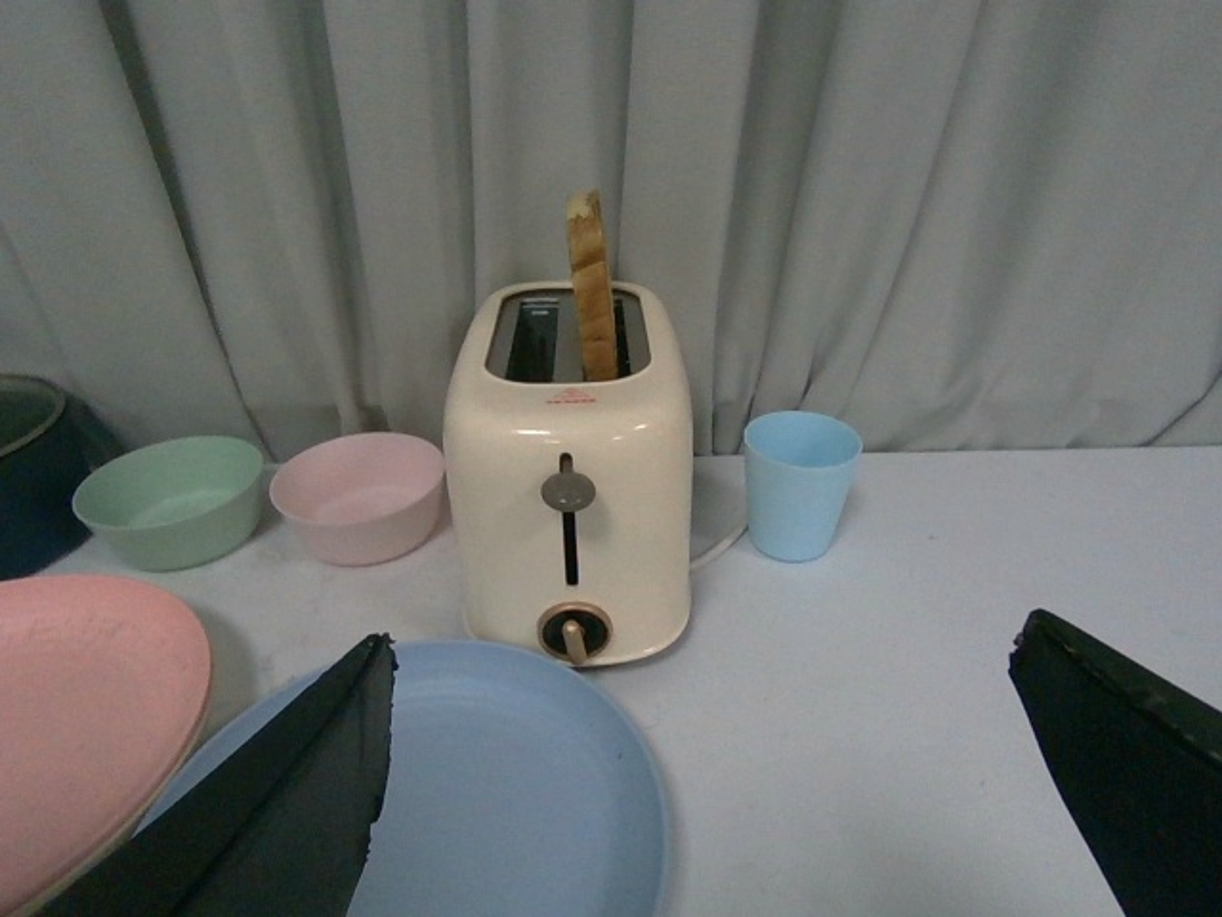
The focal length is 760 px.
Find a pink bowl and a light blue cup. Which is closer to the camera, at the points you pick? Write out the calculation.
Pink bowl: at (358, 497), depth ≈ 58.1 cm
Light blue cup: at (783, 516), depth ≈ 50.0 cm
Compare the depths: 50.0 < 58.1
Closer: light blue cup
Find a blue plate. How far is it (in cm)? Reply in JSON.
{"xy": [524, 788], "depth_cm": 36.9}
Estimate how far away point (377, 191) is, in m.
0.480
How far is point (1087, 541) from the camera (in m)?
0.544
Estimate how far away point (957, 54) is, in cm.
45.2
